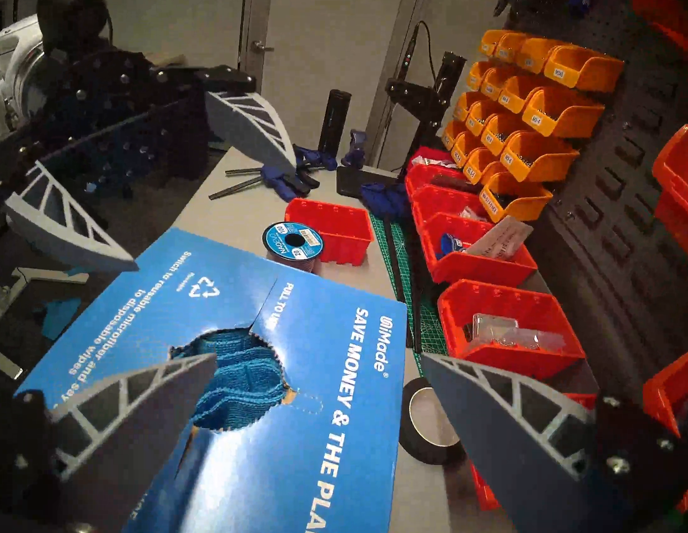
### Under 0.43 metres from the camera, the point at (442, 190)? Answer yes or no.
No

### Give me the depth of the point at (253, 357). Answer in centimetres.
It's roughly 16.7 centimetres from the lens.

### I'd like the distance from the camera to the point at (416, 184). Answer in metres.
That's 0.668 metres.

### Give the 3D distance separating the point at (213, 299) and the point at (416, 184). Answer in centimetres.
That's roughly 58.2 centimetres.

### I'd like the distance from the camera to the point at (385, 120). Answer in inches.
That's 90.4 inches.

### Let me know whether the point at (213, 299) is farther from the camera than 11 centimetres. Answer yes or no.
Yes

